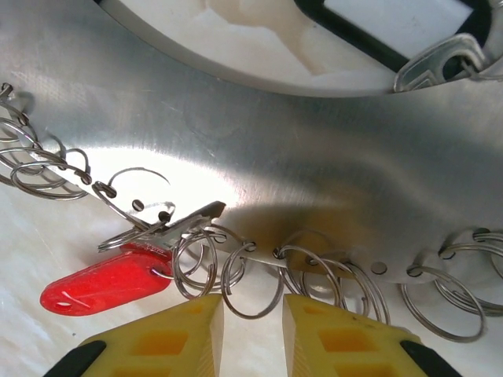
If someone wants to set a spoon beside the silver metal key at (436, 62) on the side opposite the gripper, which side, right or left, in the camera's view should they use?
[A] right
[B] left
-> A
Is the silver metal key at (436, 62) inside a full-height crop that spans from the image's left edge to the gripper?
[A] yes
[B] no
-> B
